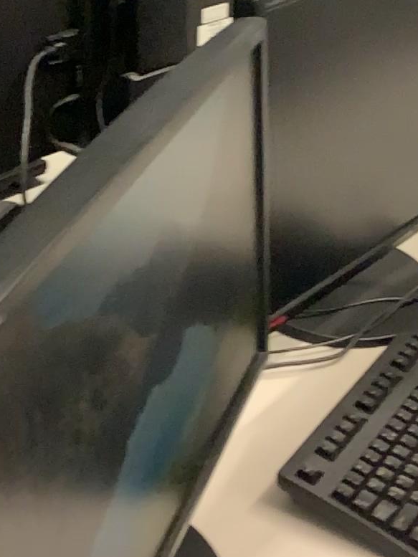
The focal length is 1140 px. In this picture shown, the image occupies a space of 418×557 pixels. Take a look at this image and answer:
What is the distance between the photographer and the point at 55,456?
71 centimetres

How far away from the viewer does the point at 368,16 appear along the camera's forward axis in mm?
1176

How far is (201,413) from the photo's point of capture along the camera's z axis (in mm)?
998

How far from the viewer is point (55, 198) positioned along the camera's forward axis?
0.66m

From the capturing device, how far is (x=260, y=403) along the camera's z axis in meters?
1.21

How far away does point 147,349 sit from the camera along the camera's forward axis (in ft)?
2.77

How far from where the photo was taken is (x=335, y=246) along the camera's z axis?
1252 millimetres
